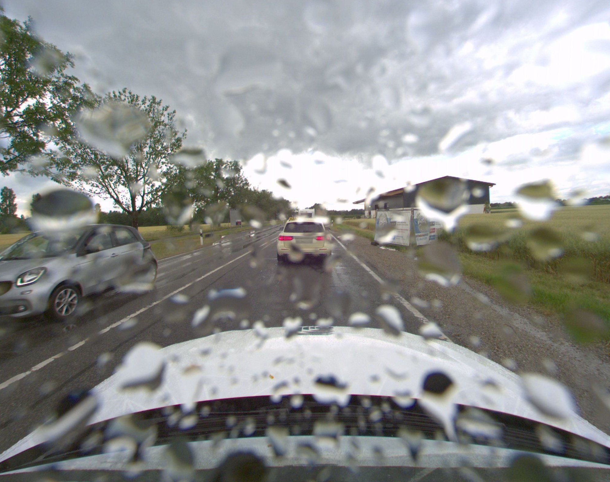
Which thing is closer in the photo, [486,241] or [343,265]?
[343,265]

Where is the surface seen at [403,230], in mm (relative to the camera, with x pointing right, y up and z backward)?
(4796, 529, -14377)

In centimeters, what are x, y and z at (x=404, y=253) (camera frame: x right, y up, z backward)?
(421, -51, -1266)

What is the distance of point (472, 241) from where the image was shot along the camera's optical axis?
40.0 ft

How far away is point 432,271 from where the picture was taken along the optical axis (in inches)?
334

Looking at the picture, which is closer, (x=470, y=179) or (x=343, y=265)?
(x=343, y=265)

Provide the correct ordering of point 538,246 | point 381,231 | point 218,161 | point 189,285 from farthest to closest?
point 218,161
point 381,231
point 538,246
point 189,285

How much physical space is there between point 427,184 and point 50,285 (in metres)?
79.2

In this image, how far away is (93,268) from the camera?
5.55m

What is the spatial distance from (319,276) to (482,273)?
4.32 meters

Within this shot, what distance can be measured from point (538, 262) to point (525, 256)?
1.63 ft

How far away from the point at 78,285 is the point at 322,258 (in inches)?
237

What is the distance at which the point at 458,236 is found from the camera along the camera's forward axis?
1326 cm

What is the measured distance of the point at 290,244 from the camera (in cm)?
913

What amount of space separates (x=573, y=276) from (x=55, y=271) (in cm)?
1107

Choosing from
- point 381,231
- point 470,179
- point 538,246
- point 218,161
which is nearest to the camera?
point 538,246

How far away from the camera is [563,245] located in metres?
7.84

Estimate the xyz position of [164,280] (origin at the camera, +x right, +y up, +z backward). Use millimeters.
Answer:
(-3635, -992, -7736)

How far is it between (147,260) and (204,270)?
179 centimetres

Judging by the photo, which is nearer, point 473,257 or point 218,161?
point 473,257

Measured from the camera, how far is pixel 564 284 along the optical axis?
6577 mm

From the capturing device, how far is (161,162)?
30.8 m

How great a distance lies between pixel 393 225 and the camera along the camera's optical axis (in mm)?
15162
